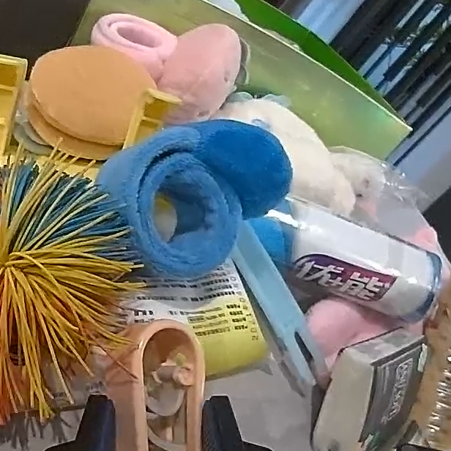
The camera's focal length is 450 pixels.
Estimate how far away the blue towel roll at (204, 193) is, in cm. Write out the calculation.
Physical size ≈ 4.2 cm
Edges: (165, 127), (235, 243)
Size in the image = √((235 − 165)² + (243 − 127)²) = 135 px
Depth = focal length × physical size / size in the image = 450 × 4.2 / 135 = 14.0 cm
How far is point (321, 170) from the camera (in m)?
0.229
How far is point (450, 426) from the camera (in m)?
0.182
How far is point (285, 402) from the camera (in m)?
0.173
